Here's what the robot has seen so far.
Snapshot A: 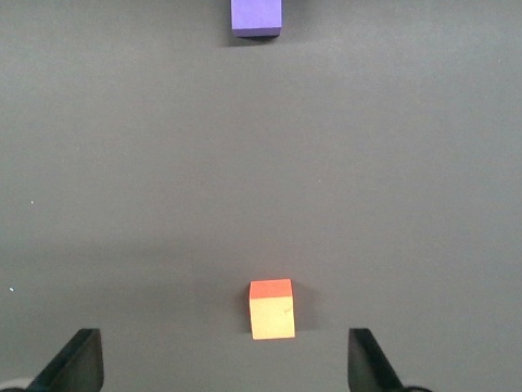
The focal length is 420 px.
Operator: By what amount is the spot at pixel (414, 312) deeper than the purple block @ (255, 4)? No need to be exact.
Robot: approximately 0.14 meters
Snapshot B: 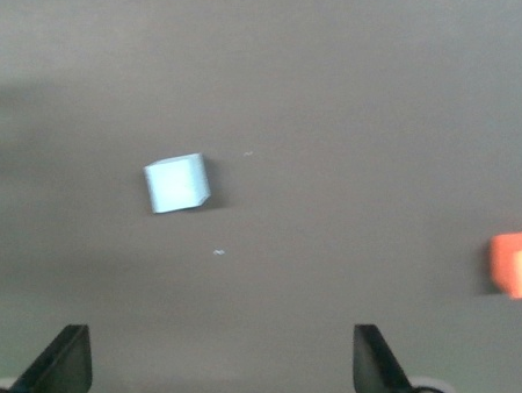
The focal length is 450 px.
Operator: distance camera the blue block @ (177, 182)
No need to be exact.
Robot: approximately 0.58 meters
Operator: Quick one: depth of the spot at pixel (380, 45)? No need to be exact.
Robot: approximately 0.58 meters
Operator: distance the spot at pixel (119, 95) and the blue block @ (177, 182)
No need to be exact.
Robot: approximately 0.16 meters
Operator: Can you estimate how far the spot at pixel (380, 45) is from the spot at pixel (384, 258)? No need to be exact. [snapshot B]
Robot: approximately 0.29 meters
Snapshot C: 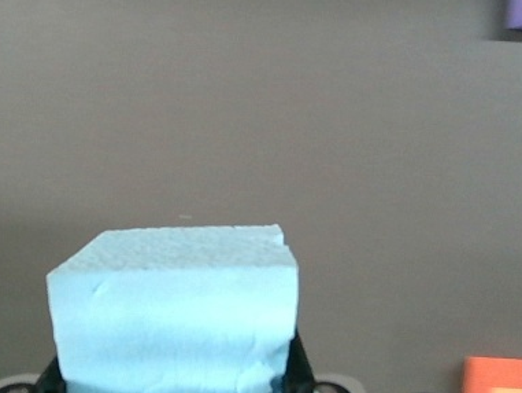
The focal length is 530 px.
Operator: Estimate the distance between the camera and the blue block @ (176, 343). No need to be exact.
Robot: approximately 0.12 meters
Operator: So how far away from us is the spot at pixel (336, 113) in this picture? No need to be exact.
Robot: approximately 0.57 meters
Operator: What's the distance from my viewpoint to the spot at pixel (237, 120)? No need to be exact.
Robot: approximately 0.57 meters
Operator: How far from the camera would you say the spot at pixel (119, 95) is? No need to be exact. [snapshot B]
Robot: approximately 0.61 meters
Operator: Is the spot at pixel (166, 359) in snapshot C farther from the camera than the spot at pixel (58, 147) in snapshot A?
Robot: nope
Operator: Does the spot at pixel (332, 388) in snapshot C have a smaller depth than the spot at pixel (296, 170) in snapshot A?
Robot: yep
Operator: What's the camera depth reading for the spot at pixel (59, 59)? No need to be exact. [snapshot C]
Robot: approximately 0.56 meters
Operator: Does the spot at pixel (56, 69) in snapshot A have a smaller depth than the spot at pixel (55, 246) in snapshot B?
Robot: yep
